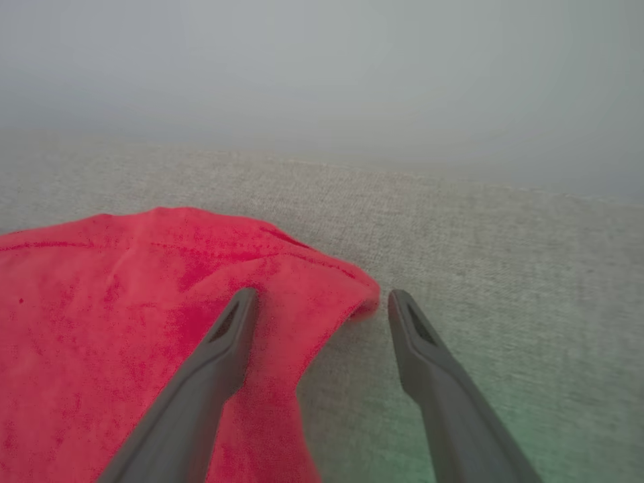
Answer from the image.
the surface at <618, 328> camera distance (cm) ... 12
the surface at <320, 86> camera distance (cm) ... 26
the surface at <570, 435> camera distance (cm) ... 11
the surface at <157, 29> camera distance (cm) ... 24
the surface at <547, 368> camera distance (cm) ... 12
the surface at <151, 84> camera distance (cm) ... 30
